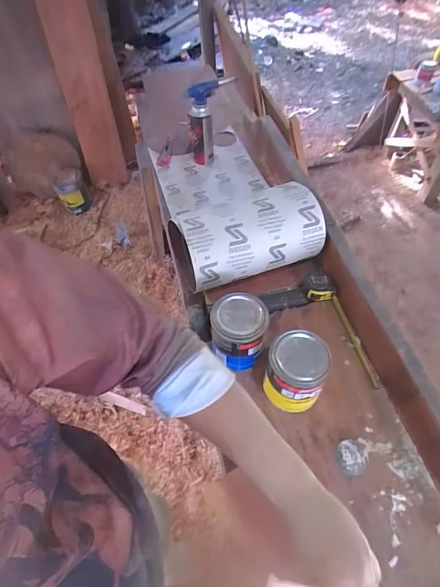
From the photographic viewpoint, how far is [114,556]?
0.283m

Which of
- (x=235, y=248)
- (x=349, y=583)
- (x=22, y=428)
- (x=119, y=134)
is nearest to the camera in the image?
(x=22, y=428)

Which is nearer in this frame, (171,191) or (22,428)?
(22,428)

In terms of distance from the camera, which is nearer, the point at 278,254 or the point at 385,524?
the point at 385,524

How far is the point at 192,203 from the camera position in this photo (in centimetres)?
99.3

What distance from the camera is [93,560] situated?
10.61 inches

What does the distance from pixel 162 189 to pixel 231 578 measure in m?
1.105

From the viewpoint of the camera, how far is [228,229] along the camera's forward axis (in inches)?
28.90

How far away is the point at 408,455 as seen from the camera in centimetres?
61.5

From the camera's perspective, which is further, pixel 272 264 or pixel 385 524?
pixel 272 264

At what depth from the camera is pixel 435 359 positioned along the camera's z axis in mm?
2180

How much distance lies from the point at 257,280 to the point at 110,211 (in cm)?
123.2

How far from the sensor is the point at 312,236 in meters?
0.778

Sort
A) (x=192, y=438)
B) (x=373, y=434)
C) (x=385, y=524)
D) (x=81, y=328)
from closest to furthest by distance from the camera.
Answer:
(x=81, y=328), (x=385, y=524), (x=373, y=434), (x=192, y=438)

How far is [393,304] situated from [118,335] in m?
2.208

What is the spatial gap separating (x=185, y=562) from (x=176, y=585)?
0.059 m

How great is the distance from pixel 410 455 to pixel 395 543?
0.138 meters

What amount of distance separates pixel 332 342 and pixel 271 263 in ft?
0.694

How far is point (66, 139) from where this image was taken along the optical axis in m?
1.808

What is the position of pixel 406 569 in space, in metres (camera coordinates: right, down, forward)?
(0.274, 0.406, 0.527)

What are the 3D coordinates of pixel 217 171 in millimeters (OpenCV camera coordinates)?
(-7, -359, 1059)

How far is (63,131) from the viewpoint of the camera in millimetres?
1787

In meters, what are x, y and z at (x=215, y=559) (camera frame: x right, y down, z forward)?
(-0.014, 0.758, 1.024)
